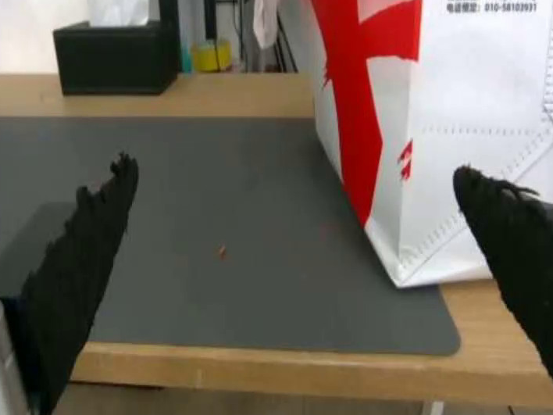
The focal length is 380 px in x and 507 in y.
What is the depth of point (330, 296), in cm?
30.2
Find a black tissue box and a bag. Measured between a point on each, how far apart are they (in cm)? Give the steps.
Black tissue box: at (121, 60), depth ~ 71.7 cm
Bag: at (462, 23), depth ~ 24.9 cm
Offset in the image plane ~ 41.1 cm
Depth offset = 71.7 - 24.9 = 46.8 cm
Straight-line distance = sqrt(offset in the image plane**2 + depth offset**2) = sqrt(41.1**2 + 46.8**2) = 62.3 cm
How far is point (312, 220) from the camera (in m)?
0.388
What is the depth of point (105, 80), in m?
0.729
